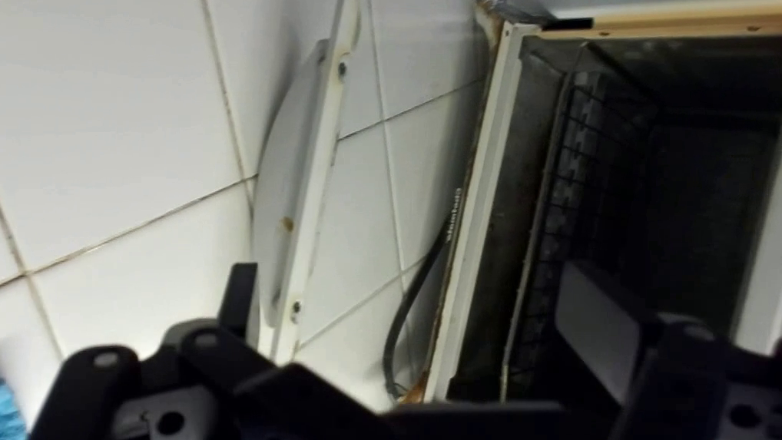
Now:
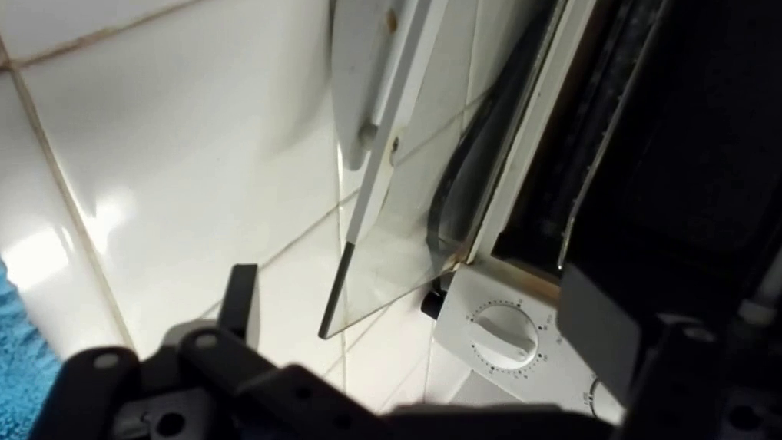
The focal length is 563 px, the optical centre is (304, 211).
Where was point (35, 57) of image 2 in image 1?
[41, 268]
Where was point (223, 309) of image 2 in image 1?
on the gripper
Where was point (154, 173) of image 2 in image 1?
[119, 333]
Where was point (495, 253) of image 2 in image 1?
[449, 397]
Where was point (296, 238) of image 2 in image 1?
hidden
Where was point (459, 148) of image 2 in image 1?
[404, 305]
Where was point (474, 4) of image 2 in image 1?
[389, 198]
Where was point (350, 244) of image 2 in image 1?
hidden
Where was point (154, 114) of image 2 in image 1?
[118, 295]
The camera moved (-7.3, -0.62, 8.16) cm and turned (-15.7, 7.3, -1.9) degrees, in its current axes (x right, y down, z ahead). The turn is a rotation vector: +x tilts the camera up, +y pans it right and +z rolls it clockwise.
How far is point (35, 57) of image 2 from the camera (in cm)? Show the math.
Match in image 1: (41, 268)
Lens distortion: small
Corrected for the turn = (41, 268) rotated by (15.7, -7.3, 1.9) degrees = (-56, 100)
Shift in x = -56 - 35 = -91 px
Pixels from centre = -56 - 304 = -360 px
Depth = (focal length * move right - pixels from centre * move ahead) / shift = (563 * (-7.3) - (-360) * 8.16) / (-91) = (-4109.9 - (-2937.6)) / (-91) = -1172.3 / (-91) = 12.9 cm
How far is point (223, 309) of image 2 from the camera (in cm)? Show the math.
Match in image 1: it moves with the camera, so can't triangulate
Depth: about 13.0 cm
